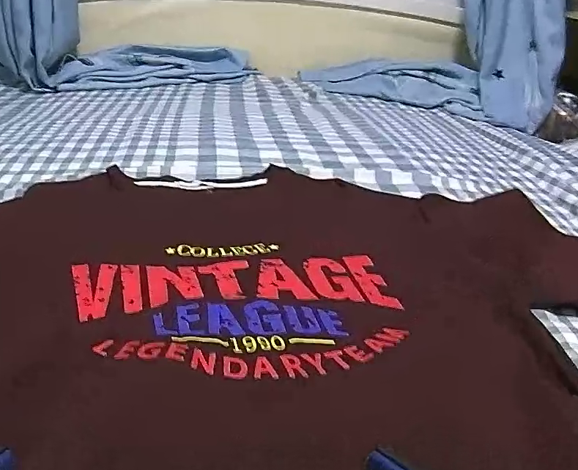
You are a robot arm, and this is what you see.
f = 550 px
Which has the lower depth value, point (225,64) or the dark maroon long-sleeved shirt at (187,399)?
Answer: dark maroon long-sleeved shirt at (187,399)
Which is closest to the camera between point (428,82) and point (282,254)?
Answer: point (282,254)
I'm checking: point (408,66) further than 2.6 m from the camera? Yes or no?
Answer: No
